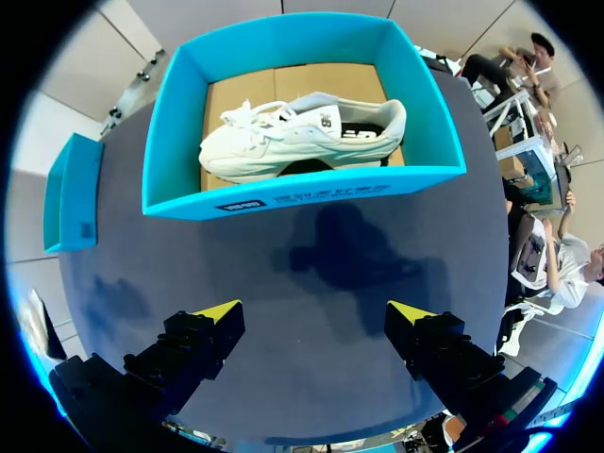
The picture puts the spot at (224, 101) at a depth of 292mm.
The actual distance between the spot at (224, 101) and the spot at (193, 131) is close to 90mm.
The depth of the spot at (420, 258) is 311mm.
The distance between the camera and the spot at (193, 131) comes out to 263mm.
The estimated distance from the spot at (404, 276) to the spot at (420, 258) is 43mm.
